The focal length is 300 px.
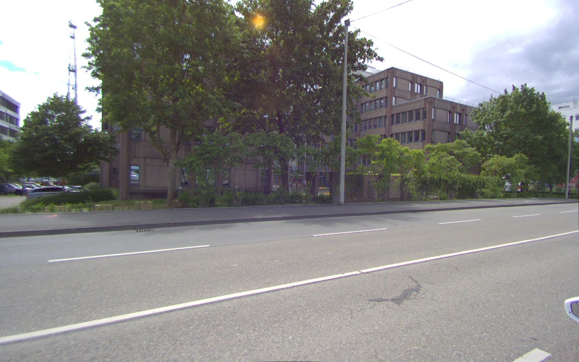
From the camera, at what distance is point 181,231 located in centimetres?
853

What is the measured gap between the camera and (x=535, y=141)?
108 feet

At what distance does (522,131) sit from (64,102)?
43.3 metres

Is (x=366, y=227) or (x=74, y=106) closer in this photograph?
(x=366, y=227)

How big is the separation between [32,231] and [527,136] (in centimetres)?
4044

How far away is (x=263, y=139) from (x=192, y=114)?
5190mm

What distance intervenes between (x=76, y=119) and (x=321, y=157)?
67.1 ft

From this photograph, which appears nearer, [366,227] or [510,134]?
[366,227]

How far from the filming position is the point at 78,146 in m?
24.4

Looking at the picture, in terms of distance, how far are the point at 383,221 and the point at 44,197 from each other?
25.5 metres

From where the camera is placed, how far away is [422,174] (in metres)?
23.3

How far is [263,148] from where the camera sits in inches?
603

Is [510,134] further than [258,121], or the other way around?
[510,134]

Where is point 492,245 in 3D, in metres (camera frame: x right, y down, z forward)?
(4.80, 1.43, 7.09)

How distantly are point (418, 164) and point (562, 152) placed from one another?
30746 millimetres

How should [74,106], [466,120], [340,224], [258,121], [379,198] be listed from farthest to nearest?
[466,120], [74,106], [379,198], [258,121], [340,224]

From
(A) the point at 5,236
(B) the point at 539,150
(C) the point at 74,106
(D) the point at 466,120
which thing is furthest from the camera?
(D) the point at 466,120

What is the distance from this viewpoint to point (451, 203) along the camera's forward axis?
18.3 meters

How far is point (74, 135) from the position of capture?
22411 millimetres

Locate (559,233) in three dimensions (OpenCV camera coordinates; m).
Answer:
(8.00, 1.46, 8.88)

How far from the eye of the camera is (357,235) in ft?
27.0

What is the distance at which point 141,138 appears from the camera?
2411cm

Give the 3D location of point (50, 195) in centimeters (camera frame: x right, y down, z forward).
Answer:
(-1872, 94, 2308)
